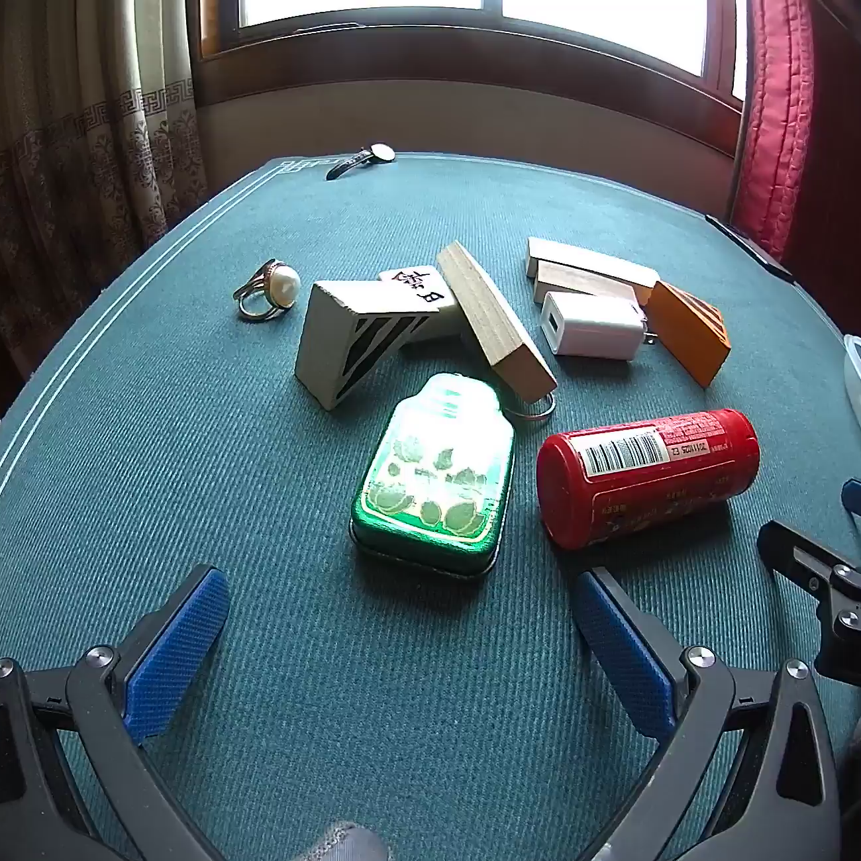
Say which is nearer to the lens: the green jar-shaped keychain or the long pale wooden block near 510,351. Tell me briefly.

The green jar-shaped keychain is closer to the camera.

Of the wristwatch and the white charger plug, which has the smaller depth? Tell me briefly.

The white charger plug, I think.

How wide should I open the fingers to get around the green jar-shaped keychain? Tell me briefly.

About 1.5 inches.

